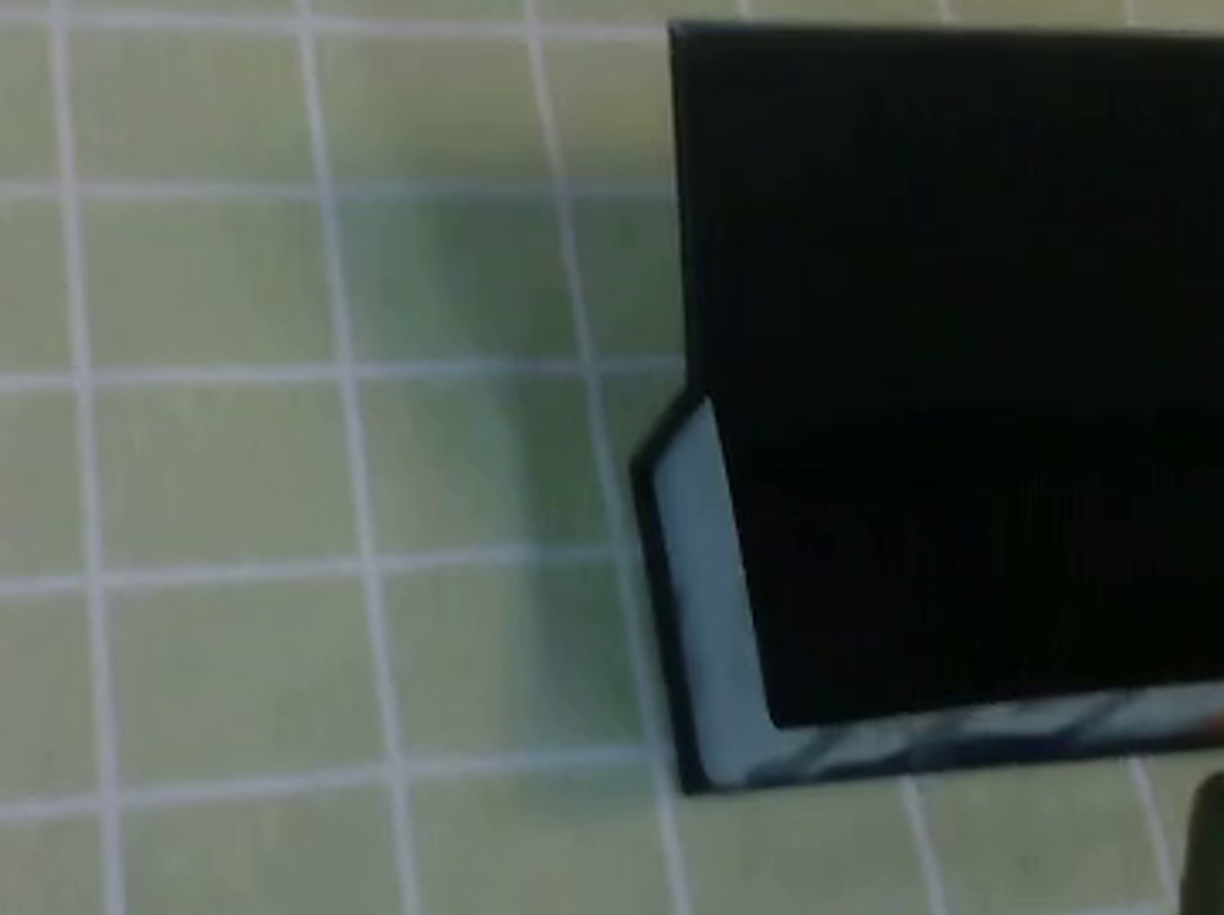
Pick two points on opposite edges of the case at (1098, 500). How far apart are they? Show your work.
Physical size ≈ 13.6 cm
Edges: (1056, 35), (1121, 754)
Size in pixels = √((1121 - 1056)² + (754 - 35)²) = 722 px
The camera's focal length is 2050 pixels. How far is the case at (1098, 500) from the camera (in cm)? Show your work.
Depth = focal length × physical size / size in pixels = 2050 × 13.6 / 722 = 38.6 cm
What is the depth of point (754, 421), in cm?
35.5
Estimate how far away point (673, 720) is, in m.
0.368
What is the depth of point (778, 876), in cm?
36.2
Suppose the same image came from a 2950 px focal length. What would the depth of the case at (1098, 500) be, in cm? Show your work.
Depth = focal length × physical size / size in pixels = 2950 × 13.6 / 722 = 55.6 cm
